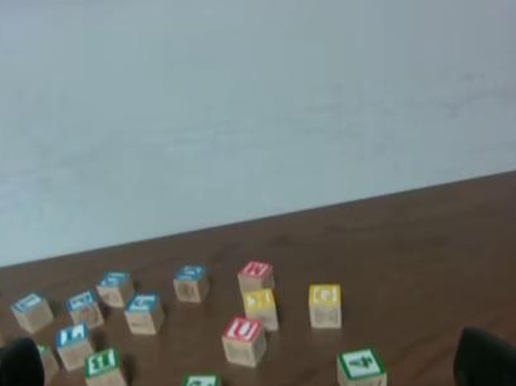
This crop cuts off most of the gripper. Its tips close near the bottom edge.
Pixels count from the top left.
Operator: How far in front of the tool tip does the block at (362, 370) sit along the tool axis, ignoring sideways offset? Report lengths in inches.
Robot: About 6.6 inches.
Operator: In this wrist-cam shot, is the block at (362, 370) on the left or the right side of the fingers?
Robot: Right.
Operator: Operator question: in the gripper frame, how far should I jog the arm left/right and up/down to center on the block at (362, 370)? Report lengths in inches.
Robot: Right 3.7 inches; down 6.5 inches.
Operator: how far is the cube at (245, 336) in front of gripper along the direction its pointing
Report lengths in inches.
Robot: About 8.7 inches.
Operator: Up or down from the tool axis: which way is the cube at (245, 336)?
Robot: Down.
